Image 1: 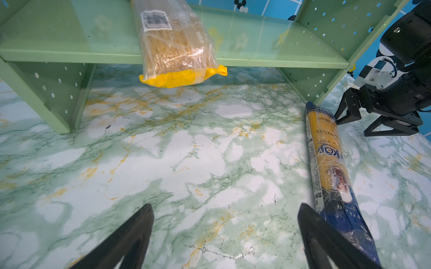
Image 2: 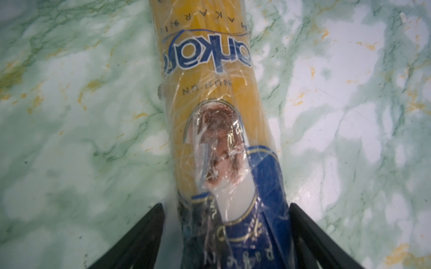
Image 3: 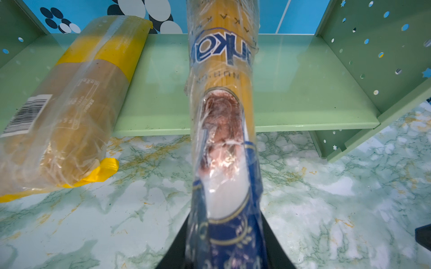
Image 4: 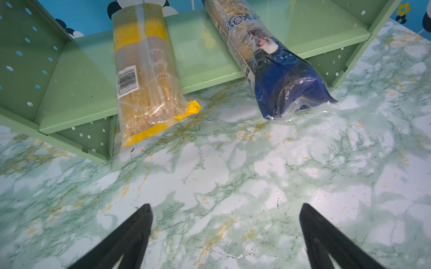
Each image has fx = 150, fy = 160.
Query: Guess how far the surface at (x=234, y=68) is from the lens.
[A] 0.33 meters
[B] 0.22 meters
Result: [B]
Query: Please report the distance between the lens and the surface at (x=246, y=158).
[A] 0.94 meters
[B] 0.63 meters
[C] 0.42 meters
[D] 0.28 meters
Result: [D]
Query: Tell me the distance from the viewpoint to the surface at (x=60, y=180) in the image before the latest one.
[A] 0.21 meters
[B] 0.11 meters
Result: [B]
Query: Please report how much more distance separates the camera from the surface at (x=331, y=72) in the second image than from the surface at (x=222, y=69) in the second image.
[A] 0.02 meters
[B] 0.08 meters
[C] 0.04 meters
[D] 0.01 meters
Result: [C]
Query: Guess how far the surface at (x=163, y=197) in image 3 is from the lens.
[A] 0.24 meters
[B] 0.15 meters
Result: [A]
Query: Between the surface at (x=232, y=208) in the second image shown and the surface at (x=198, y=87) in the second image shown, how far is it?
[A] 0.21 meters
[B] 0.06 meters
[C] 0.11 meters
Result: [B]
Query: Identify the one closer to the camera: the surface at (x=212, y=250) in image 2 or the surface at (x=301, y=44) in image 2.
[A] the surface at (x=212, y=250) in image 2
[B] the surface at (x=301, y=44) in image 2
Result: [A]
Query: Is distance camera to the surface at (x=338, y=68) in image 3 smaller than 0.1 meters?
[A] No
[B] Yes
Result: [A]
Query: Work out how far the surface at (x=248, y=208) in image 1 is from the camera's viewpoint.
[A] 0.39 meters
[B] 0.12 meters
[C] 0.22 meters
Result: [C]
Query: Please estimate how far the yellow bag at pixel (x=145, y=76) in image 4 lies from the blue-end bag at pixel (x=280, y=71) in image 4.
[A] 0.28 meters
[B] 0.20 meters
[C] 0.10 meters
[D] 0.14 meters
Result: [D]
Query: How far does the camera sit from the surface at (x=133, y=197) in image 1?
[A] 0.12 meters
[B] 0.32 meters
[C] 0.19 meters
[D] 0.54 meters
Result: [C]
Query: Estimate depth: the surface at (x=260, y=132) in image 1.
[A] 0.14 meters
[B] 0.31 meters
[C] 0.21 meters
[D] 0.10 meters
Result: [B]
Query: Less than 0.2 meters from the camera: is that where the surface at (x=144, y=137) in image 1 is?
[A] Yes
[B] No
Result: [B]
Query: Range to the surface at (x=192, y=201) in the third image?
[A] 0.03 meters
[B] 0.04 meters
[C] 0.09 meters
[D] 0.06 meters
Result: [D]
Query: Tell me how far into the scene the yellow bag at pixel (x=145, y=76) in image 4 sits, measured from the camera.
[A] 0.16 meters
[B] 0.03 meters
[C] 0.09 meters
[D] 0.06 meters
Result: [A]
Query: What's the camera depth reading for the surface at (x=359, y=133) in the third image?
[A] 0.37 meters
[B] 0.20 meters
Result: [B]
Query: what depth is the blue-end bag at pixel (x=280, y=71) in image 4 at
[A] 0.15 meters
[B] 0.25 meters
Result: [A]
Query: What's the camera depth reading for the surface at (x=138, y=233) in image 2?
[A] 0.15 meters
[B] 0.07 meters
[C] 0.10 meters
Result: [B]
